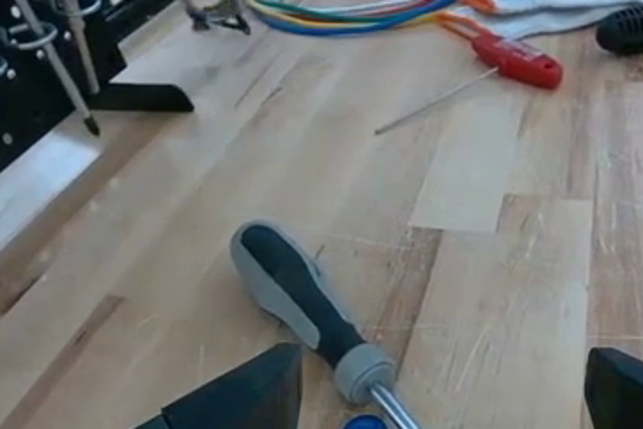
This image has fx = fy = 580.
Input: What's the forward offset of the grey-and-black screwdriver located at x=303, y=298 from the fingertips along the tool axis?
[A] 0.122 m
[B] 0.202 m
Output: A
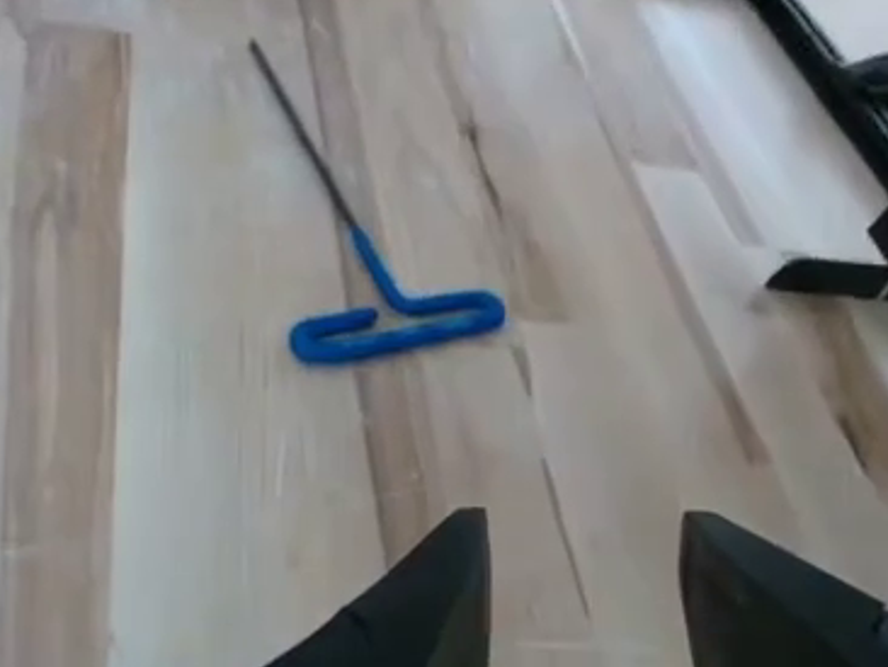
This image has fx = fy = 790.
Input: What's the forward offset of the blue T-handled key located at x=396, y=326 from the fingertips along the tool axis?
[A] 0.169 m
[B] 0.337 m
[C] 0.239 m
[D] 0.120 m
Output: A
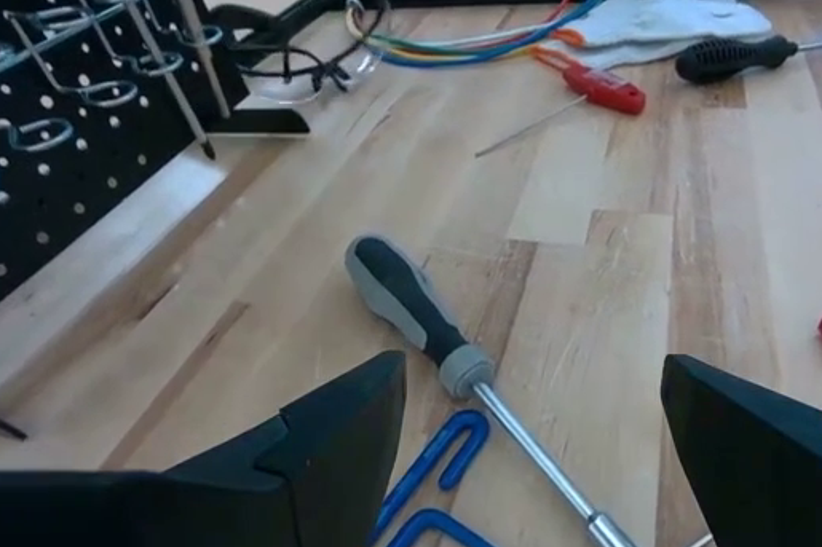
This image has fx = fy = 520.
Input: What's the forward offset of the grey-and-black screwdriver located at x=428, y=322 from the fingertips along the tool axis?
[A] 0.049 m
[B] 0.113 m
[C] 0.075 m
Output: B
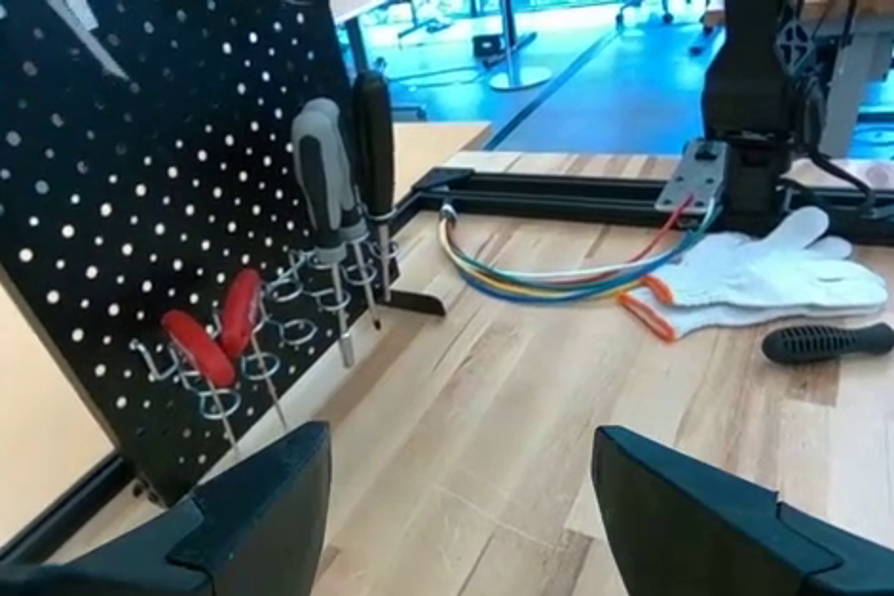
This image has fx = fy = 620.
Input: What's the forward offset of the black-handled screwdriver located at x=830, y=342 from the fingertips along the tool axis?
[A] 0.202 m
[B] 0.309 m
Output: B
